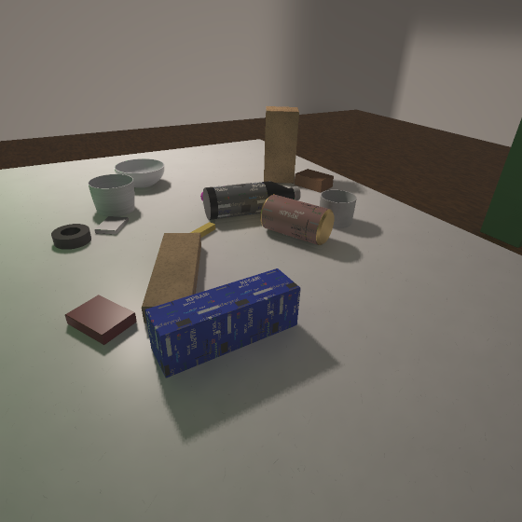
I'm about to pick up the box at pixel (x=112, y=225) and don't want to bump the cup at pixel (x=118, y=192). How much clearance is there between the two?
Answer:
1.3 cm
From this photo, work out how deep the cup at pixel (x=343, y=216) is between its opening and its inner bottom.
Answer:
5.2 cm
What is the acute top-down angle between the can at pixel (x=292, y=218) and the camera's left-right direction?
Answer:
33°
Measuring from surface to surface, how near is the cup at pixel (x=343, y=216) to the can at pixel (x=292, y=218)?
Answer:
3.5 cm
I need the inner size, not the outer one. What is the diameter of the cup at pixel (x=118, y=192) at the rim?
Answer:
8.3 cm
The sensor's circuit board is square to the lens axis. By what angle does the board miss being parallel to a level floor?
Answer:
59°
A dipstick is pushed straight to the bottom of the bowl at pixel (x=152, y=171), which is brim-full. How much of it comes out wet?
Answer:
4.3 cm
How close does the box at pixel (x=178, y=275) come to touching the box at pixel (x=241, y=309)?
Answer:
2.2 cm
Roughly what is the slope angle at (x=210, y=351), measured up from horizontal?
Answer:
90°
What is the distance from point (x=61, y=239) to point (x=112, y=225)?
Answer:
9.8 cm
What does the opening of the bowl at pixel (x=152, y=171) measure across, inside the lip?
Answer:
11.0 cm
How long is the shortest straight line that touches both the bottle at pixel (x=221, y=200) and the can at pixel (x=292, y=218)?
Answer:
2.2 cm
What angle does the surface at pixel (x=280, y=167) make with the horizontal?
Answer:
90°
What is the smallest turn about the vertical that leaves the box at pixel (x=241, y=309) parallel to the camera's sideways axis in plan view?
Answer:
31°
